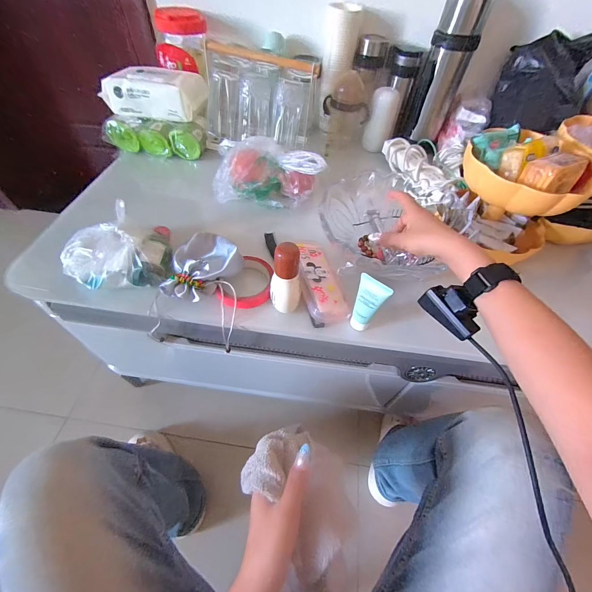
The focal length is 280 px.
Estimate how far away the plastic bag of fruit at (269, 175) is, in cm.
56.1
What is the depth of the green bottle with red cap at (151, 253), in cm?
44.5
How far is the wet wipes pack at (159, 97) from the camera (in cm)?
63.0
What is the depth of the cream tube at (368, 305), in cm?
38.8
